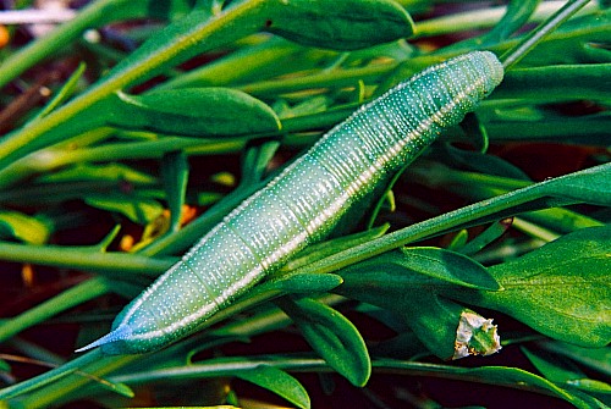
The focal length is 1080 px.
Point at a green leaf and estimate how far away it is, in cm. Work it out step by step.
Position in the image: (192, 112)
Edge pixels: (103, 104), (276, 116)
Size in the image = sqrt((276 - 103)^2 + (116 - 104)^2) = 173 px
Physical size ≈ 1.8 cm
Distance = focal length * physical size / size in the image = 1080 * 1.8 / 173 = 11.2 cm
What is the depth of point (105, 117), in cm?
11.7
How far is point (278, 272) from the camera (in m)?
0.101
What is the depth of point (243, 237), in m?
0.097
